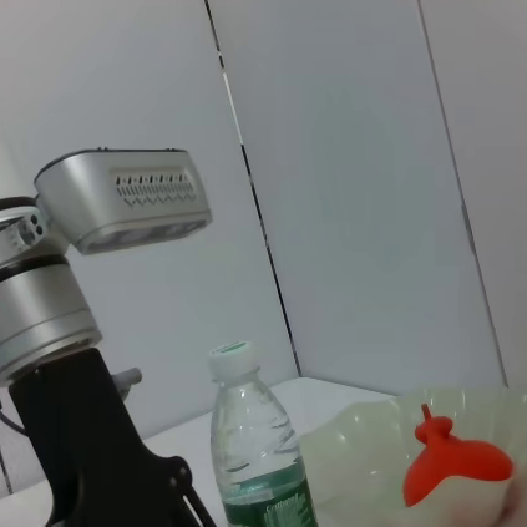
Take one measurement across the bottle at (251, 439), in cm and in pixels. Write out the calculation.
Actual span ≈ 5.6 cm
Endpoints: (212, 449), (293, 430)
Apparent span = √((293 − 212)² + (449 − 430)²) = 83 px
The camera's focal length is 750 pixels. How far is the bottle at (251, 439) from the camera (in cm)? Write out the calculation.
Depth = focal length × actual span / apparent span = 750 × 5.6 / 83 = 50.6 cm
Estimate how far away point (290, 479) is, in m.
0.500
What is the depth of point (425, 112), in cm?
72.6
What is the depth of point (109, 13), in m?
0.976
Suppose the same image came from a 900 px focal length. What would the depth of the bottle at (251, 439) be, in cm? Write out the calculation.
Depth = focal length × actual span / apparent span = 900 × 5.6 / 83 = 60.7 cm
